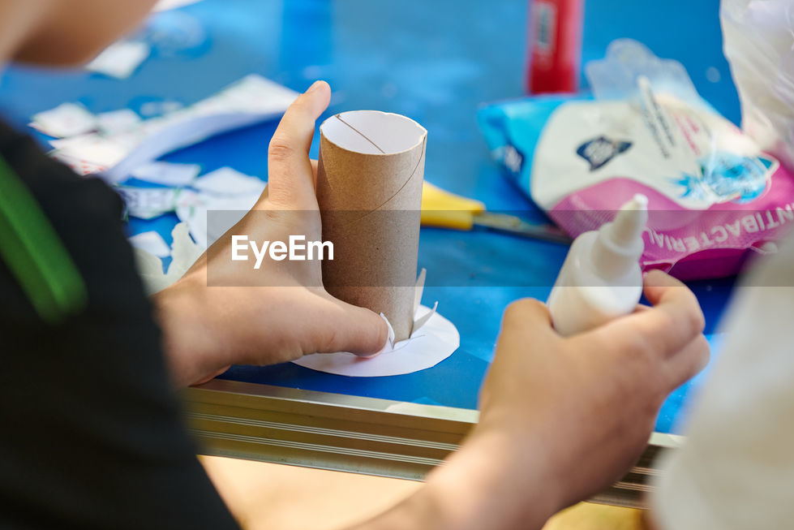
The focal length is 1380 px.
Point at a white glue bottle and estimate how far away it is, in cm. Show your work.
Location: (602, 273)
Opposite edges: (563, 334), (646, 197)
Apparent size = √((646 − 563)² + (334 − 197)²) = 160 px
Physical size ≈ 5.8 cm
Distance = focal length × physical size / apparent size = 1380 × 5.8 / 160 = 50.0 cm
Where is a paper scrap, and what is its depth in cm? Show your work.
Location: (203, 121)
Opposite edges: (105, 175), (292, 90)
Apparent size = √((292 − 105)² + (175 − 90)²) = 205 px
Physical size ≈ 11.2 cm
Distance = focal length × physical size / apparent size = 1380 × 11.2 / 205 = 75.4 cm
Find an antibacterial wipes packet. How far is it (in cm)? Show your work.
Location: (649, 161)
Opposite edges: (491, 105), (792, 223)
Apparent size = √((792 − 491)² + (223 − 105)²) = 323 px
Physical size ≈ 15.7 cm
Distance = focal length × physical size / apparent size = 1380 × 15.7 / 323 = 67.1 cm
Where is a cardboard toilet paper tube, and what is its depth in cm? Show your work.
Location: (372, 211)
Opposite edges: (366, 111), (397, 339)
Apparent size = √((397 − 366)² + (339 − 111)²) = 230 px
Physical size ≈ 9.6 cm
Distance = focal length × physical size / apparent size = 1380 × 9.6 / 230 = 57.6 cm
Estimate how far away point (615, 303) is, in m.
0.498
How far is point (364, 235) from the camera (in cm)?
57.1
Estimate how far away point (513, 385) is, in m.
0.488
